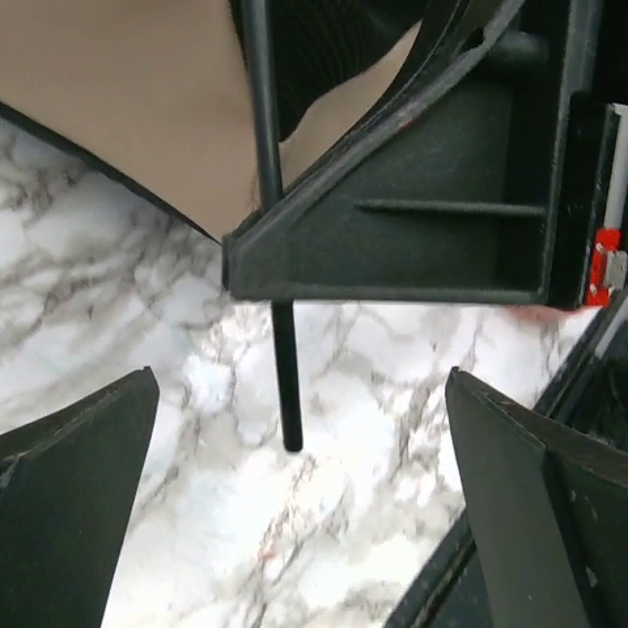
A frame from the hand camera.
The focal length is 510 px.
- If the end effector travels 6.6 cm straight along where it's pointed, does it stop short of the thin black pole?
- No
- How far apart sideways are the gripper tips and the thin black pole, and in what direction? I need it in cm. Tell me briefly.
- 0.7 cm to the left, approximately.
